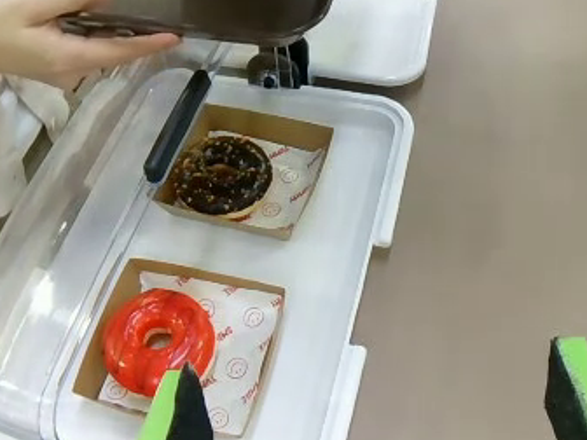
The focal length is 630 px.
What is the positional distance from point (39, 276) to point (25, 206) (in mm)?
65

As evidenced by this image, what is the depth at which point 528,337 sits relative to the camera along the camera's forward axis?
1.634 ft

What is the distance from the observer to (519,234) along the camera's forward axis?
557mm

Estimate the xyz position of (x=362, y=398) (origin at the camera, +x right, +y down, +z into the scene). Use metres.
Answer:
(0.053, 0.140, 0.478)

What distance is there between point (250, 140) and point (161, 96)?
125 mm

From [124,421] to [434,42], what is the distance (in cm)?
53.8

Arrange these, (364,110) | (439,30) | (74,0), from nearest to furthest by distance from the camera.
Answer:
(74,0), (364,110), (439,30)

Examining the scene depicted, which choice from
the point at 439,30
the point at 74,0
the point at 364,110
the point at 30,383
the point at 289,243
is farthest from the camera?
the point at 439,30

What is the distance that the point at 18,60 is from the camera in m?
0.395

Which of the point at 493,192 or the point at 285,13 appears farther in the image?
the point at 493,192

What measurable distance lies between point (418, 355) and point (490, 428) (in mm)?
83

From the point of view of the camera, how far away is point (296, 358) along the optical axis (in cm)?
48.7

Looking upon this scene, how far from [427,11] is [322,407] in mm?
481

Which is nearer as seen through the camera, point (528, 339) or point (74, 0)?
point (74, 0)

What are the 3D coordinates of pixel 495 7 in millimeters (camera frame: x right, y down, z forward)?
(260, -273, 758)

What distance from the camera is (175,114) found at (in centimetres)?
39.2

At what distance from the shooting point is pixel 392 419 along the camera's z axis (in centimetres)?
46.7

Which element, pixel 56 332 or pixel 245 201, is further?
pixel 245 201

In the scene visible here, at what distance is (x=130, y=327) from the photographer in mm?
474

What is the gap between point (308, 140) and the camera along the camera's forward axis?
609 millimetres

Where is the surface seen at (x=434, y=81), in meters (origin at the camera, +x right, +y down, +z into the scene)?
(0.156, -0.153, 0.679)

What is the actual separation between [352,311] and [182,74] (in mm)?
330

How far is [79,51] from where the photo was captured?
395 mm
